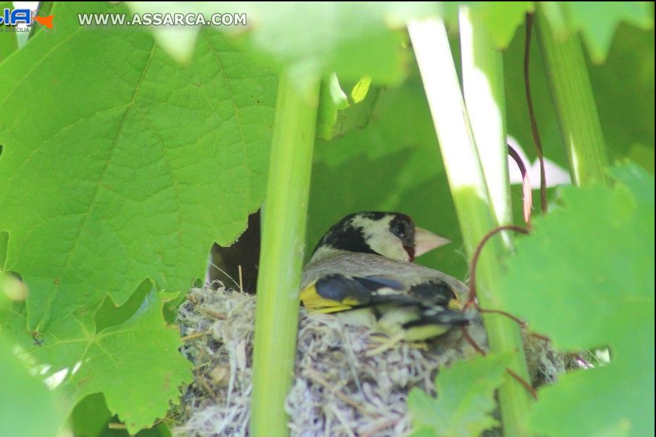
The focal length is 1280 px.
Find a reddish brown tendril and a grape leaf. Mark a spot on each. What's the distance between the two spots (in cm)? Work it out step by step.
Reddish brown tendril: pixel (531, 111), depth: about 32.7 cm
Grape leaf: pixel (109, 361), depth: about 32.1 cm
Difference across the image: about 12.4 cm
Depth difference = 32.7 - 32.1 = 0.6 cm
Total distance = sqrt(difference across the image^2 + depth difference^2) = sqrt(12.4^2 + 0.6^2) = 12.4 cm
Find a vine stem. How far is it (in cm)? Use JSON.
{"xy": [477, 196], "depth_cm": 29.1}
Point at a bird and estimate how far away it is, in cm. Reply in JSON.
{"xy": [383, 280], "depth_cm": 35.5}
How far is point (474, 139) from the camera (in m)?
0.301
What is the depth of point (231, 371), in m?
0.335
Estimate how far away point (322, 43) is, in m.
0.232
